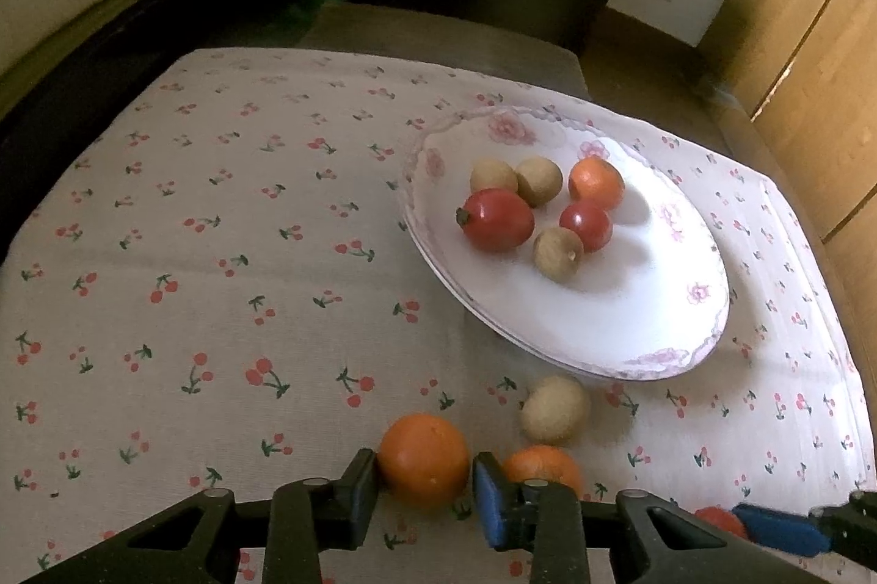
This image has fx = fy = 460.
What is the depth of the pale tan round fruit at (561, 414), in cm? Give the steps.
Physical size ≈ 2.5 cm
Edge pixels: (529, 395), (581, 426)
Size in the image = √((581 − 529)² + (426 − 395)²) = 61 px
Distance from the camera = focal length × physical size / size in the image = 460 × 2.5 / 61 = 18.9 cm
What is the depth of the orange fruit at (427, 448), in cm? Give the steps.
Physical size ≈ 3.0 cm
Edge pixels: (411, 502), (437, 417)
Size in the image = √((437 − 411)² + (502 − 417)²) = 89 px
Distance from the camera = focal length × physical size / size in the image = 460 × 3.0 / 89 = 15.5 cm
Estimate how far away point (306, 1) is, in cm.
62.6
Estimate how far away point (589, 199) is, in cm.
23.9
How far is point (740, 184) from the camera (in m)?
0.327
